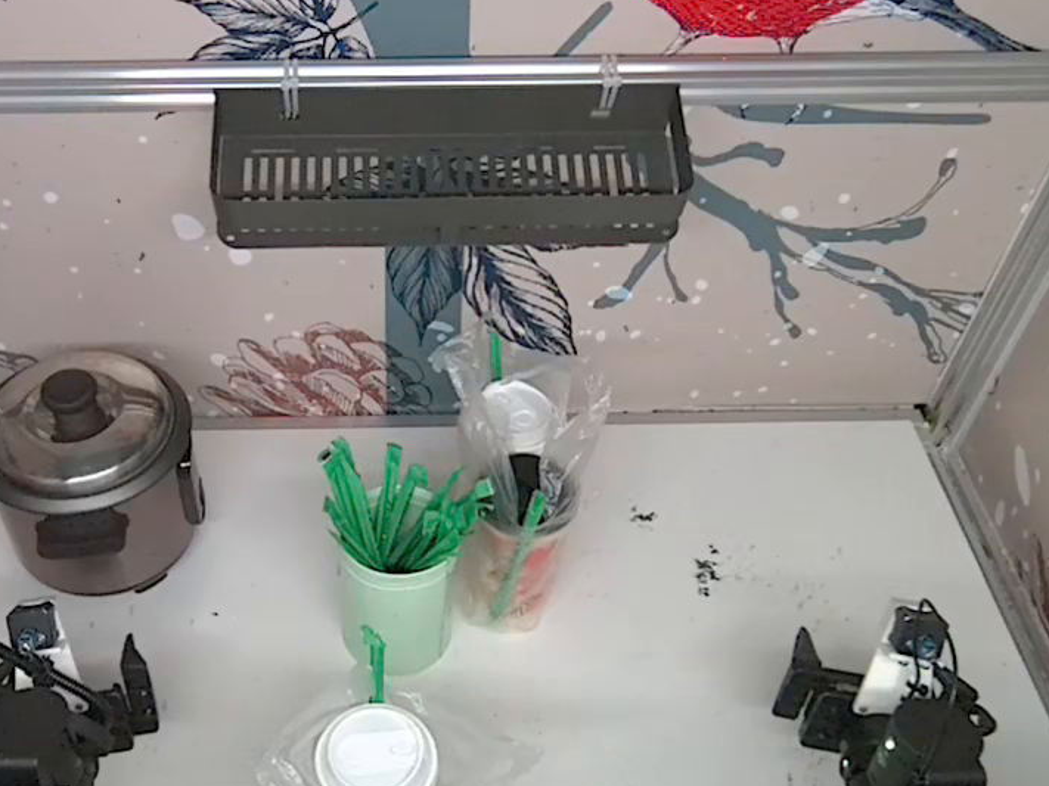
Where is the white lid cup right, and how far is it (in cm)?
(524, 410), 99.6 cm
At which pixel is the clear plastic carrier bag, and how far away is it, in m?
(530, 415), 0.992 m
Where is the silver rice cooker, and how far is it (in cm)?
(92, 474), 93.8 cm
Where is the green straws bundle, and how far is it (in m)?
(403, 522), 0.980 m
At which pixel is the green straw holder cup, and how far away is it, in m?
(410, 609), 0.964 m
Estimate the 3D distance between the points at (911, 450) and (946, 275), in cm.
20.1
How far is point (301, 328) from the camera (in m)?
1.203
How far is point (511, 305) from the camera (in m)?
1.180
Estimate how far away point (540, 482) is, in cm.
87.5
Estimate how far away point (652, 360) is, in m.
1.212
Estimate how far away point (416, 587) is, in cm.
92.0
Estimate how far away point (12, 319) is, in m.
1.177
